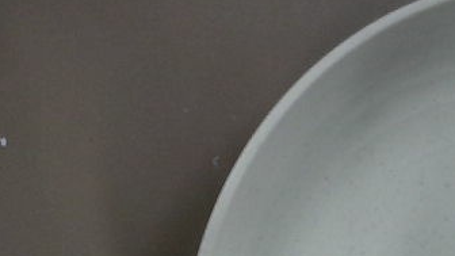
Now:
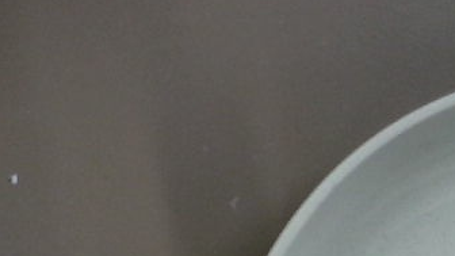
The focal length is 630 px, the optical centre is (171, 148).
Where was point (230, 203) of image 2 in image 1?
[210, 164]
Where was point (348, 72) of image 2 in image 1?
[320, 37]
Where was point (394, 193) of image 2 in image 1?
[366, 149]
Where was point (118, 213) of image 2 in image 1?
[102, 175]
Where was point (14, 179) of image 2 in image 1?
[1, 144]
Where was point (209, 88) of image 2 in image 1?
[187, 55]
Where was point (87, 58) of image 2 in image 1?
[69, 28]
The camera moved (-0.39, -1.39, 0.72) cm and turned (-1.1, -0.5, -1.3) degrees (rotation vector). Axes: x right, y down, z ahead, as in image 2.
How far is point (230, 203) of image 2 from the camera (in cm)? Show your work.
Match in image 1: (210, 164)
Lens distortion: small
With the camera's turn undone = (210, 164) rotated by (1.1, 0.5, 1.3) degrees = (215, 153)
Parallax in y = 153 - 203 = -50 px
Pixels from centre = 153 - 148 = 5 px
Depth = (focal length * move down - pixels from centre * move ahead) / parallax = (630 * (-1.39) - 5 * 0.72) / (-50) = (-875.7 - 3.6) / (-50) = -879.3 / (-50) = 17.6 cm
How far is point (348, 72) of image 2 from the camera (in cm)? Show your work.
Match in image 1: (320, 37)
Lens distortion: small
With the camera's turn undone = (320, 37) rotated by (1.1, 0.5, 1.3) degrees = (329, 28)
Parallax in y = 28 - 72 = -44 px
Pixels from centre = 28 - 148 = -120 px
Depth = (focal length * move down - pixels from centre * move ahead) / parallax = (630 * (-1.39) - (-120) * 0.72) / (-44) = (-875.7 - (-86.4)) / (-44) = -789.3 / (-44) = 17.9 cm
